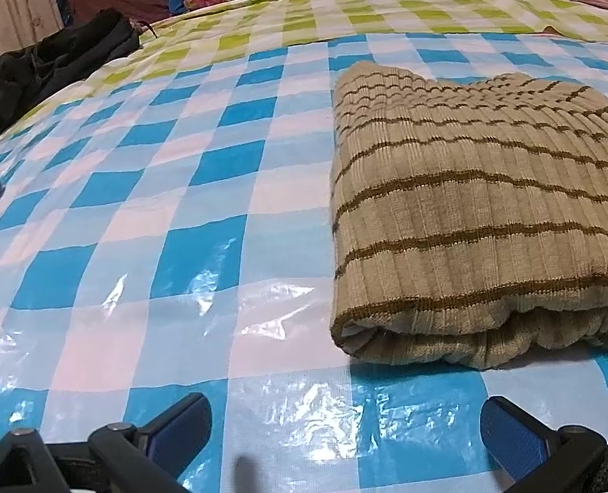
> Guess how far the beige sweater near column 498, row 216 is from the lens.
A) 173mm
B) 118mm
A)
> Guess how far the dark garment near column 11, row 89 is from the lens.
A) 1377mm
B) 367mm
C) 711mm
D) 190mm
C)
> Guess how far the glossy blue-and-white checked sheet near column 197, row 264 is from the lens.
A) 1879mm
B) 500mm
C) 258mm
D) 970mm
C)
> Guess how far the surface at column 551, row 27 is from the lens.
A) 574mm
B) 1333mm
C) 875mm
A)
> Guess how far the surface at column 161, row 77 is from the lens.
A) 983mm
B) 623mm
B)
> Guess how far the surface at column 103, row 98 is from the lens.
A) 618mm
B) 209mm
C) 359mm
A)
